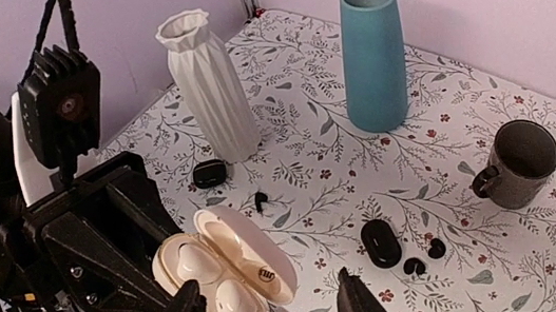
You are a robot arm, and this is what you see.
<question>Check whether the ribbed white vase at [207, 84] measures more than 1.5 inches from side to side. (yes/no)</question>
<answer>Yes.</answer>
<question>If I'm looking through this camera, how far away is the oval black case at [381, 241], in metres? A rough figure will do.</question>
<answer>Close to 0.40 metres.</answer>
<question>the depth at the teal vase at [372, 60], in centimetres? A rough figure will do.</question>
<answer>44 centimetres from the camera.</answer>
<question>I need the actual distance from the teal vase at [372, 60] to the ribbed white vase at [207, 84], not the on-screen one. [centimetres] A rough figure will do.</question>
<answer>Looks like 21 centimetres.</answer>
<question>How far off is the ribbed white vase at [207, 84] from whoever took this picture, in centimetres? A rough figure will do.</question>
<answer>45 centimetres from the camera.</answer>
